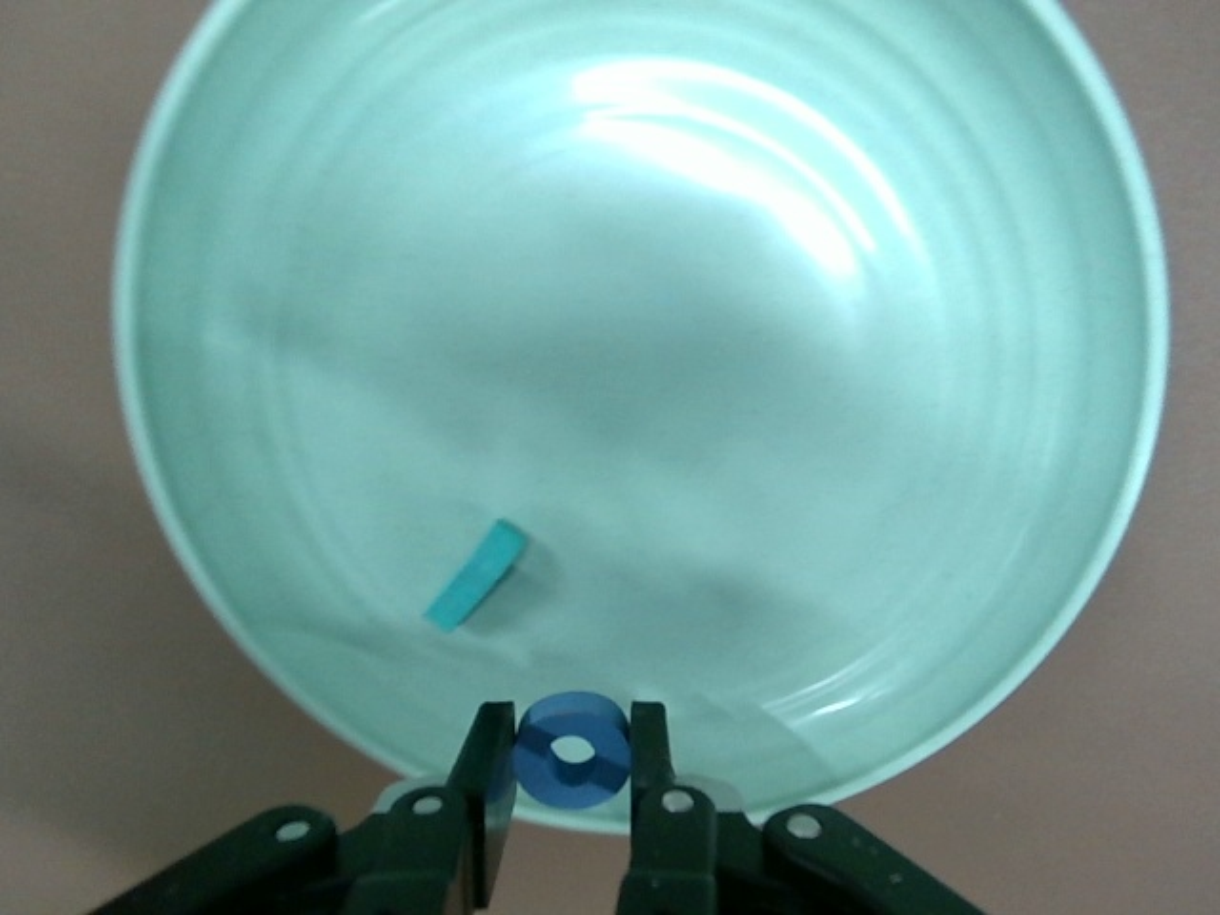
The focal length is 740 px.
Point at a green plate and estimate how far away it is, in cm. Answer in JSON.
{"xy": [267, 628], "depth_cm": 17.1}
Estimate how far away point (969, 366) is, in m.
0.150
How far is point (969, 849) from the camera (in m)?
0.202
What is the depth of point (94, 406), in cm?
17.9
